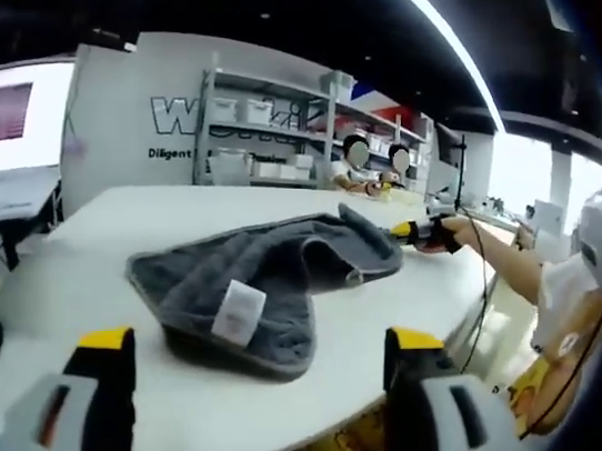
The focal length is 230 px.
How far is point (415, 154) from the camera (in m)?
3.92
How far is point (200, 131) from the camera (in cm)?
250.6
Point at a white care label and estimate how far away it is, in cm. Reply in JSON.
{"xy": [234, 324], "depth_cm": 16.7}
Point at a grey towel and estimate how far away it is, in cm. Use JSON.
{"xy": [291, 258], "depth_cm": 32.2}
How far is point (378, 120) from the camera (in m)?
3.17
